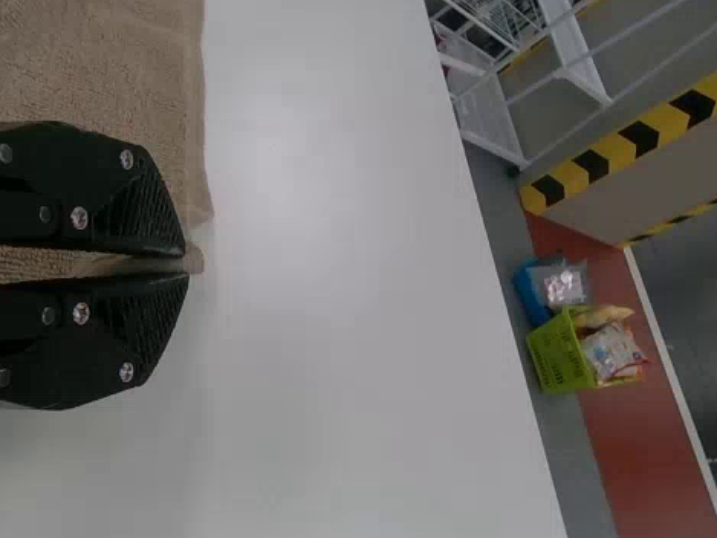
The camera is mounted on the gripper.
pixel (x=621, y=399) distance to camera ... 87.7 inches
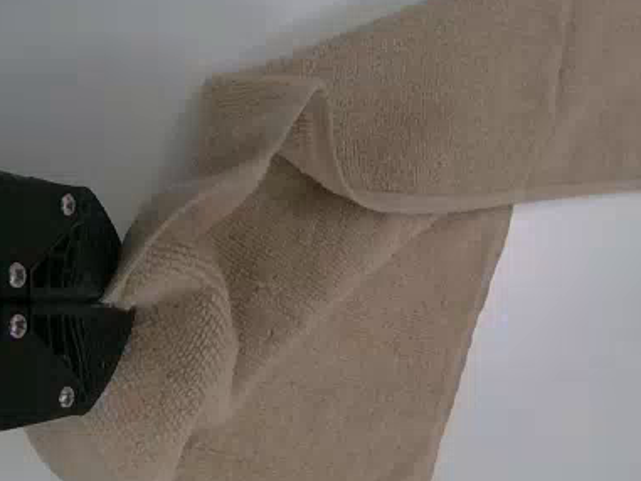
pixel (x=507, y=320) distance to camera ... 15.9 inches
